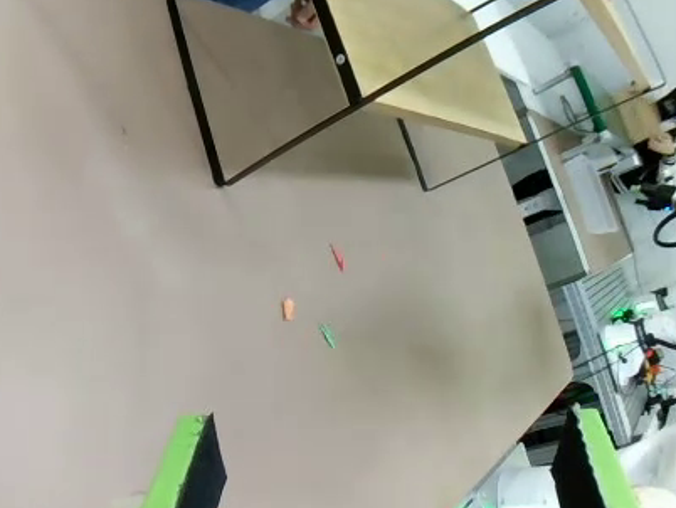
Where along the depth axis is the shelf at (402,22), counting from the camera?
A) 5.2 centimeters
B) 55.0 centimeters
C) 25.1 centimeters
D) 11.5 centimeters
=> B) 55.0 centimeters
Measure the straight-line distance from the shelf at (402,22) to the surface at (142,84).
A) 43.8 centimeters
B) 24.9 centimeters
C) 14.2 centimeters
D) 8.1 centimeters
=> B) 24.9 centimeters
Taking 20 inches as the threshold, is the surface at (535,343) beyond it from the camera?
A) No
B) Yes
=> B) Yes
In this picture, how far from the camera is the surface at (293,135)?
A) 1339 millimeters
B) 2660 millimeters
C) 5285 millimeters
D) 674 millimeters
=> D) 674 millimeters
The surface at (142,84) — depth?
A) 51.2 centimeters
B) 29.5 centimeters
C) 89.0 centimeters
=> A) 51.2 centimeters
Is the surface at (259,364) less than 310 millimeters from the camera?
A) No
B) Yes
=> A) No
